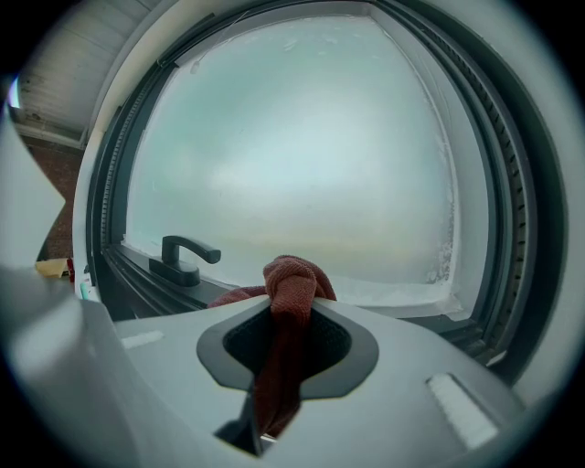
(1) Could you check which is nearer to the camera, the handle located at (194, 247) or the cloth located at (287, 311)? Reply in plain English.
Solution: Between the handle located at (194, 247) and the cloth located at (287, 311), the one closer to the camera is the cloth.
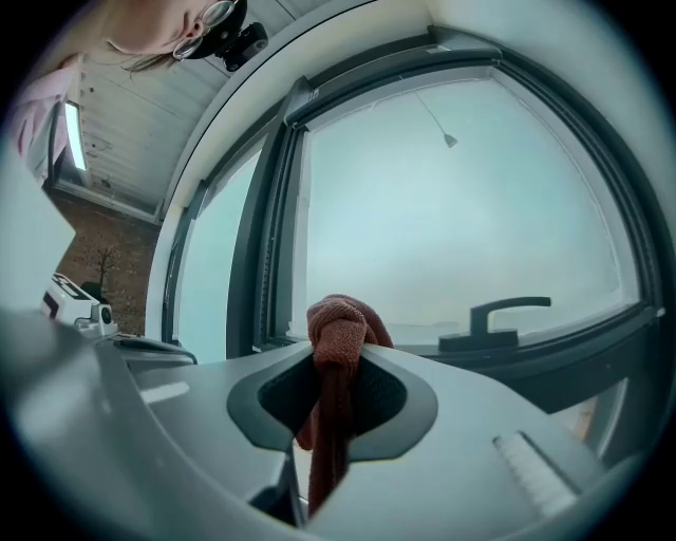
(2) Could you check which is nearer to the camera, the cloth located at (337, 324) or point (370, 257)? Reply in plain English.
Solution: Between the cloth located at (337, 324) and point (370, 257), the one closer to the camera is the cloth located at (337, 324).
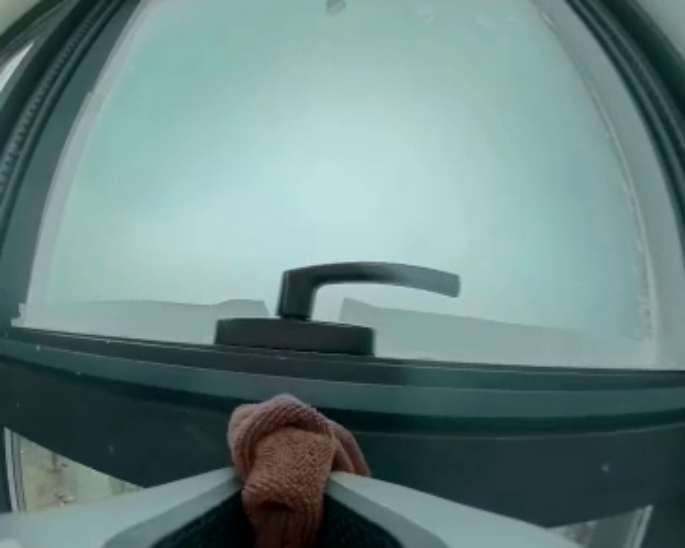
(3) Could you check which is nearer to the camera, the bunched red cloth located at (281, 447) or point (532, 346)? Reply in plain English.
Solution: Between the bunched red cloth located at (281, 447) and point (532, 346), the one closer to the camera is the bunched red cloth located at (281, 447).
